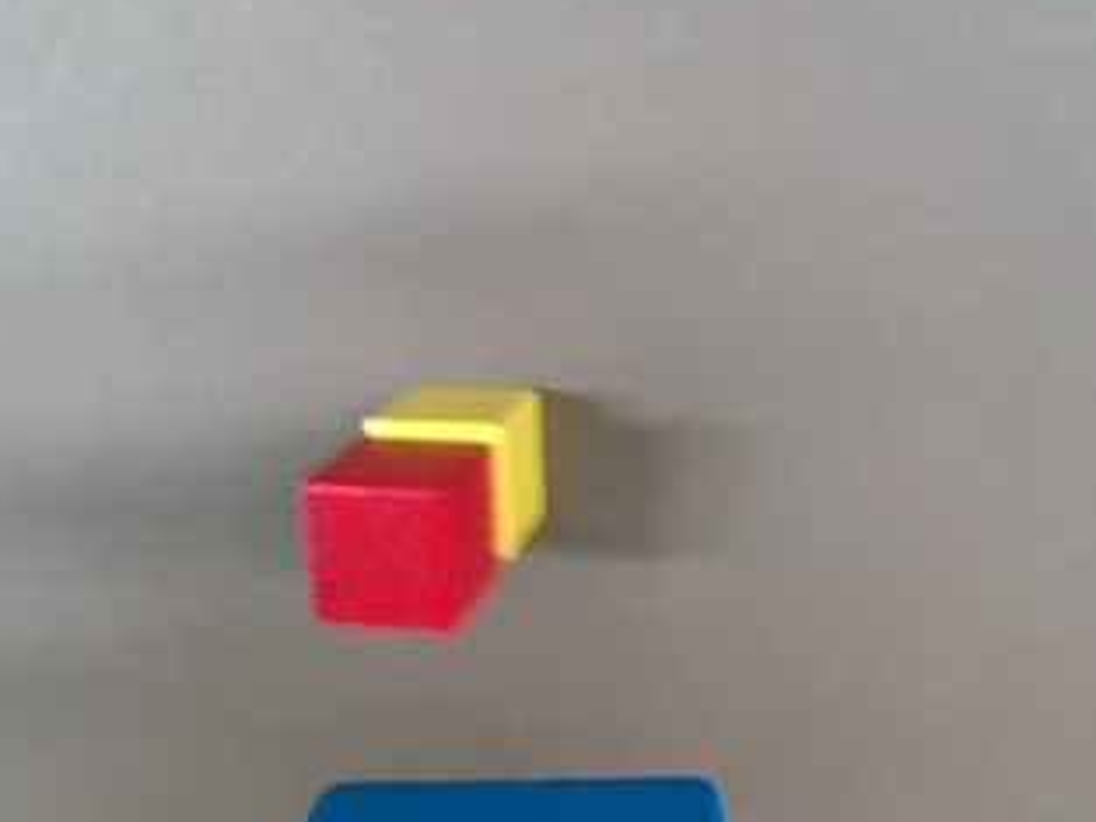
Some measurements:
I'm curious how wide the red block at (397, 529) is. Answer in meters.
0.057 meters
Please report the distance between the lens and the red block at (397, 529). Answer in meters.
0.417 meters
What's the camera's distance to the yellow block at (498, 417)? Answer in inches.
18.1 inches
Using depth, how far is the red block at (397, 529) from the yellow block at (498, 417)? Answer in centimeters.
6.4 centimeters
